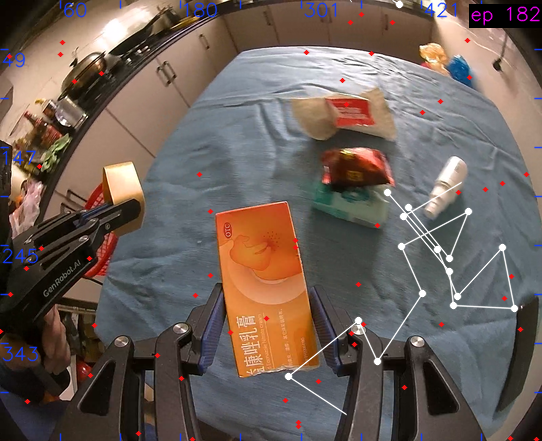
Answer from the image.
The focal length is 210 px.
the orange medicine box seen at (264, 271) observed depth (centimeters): 12
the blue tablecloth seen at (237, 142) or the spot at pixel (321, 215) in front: spot at pixel (321, 215)
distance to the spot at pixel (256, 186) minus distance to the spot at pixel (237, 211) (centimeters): 10
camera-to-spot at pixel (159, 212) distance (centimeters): 25
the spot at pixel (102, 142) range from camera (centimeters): 60
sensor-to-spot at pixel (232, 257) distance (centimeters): 12
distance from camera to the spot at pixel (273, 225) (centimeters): 12
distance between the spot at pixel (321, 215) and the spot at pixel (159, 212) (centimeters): 21
